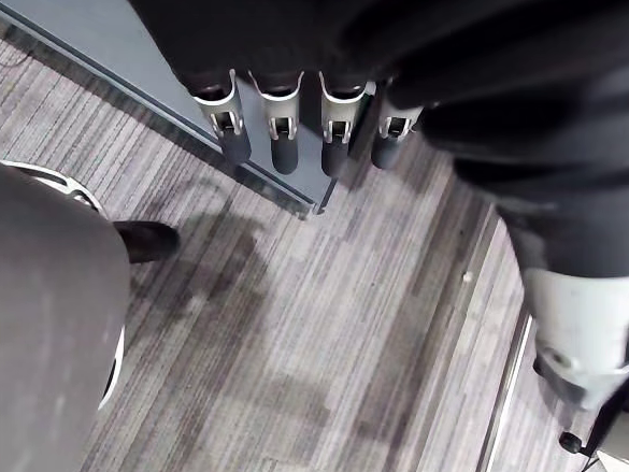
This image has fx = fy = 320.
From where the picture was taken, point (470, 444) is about 32 inches away.
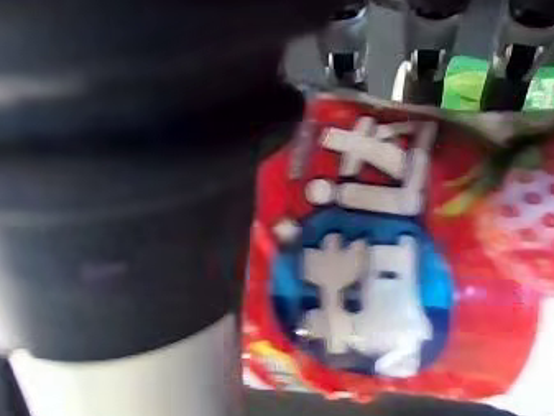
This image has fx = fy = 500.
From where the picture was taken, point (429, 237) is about 3 inches away.
